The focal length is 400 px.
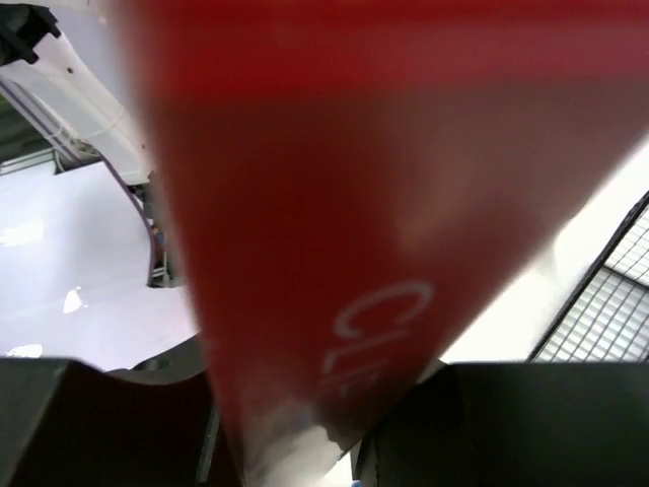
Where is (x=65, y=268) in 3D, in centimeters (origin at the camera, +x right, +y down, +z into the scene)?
(-46.5, 3.4, 70.5)

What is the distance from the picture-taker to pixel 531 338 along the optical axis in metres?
0.487

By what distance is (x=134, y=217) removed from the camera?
74.0 centimetres

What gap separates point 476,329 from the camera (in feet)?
1.663

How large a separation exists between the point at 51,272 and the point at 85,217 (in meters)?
0.123

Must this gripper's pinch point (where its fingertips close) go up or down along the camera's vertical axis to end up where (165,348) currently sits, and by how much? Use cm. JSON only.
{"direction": "down", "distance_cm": 12.8}

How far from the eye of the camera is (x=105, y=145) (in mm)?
516

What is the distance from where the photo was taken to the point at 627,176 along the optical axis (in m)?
0.582

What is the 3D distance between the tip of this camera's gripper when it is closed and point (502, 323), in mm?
431

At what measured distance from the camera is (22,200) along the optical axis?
2.753ft

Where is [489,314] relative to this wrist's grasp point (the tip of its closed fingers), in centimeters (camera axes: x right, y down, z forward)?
(22.0, 6.7, 36.4)

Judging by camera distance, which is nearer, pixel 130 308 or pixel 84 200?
pixel 130 308

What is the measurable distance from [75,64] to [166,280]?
0.328 m

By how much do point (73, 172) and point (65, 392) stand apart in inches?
38.90

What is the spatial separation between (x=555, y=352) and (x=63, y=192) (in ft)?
3.054

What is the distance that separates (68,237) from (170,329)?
1.082ft

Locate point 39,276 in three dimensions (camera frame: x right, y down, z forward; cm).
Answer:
(-51.4, 4.8, 70.7)

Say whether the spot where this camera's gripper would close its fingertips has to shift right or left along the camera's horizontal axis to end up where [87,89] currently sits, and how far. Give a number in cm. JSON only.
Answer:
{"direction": "left", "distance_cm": 27.5}

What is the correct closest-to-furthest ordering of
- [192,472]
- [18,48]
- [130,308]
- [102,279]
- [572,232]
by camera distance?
[192,472] < [18,48] < [572,232] < [130,308] < [102,279]

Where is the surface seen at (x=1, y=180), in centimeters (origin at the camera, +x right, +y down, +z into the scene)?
(-73.7, -15.8, 89.5)

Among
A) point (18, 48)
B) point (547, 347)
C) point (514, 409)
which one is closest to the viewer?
point (514, 409)

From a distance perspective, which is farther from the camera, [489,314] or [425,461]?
[489,314]

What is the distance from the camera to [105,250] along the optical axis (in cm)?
70.9

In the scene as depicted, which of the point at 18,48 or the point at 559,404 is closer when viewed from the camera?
the point at 559,404

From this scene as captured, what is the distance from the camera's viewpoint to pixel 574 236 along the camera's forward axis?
547 mm

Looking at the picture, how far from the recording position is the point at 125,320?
2.029ft

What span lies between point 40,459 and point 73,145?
101.4 cm
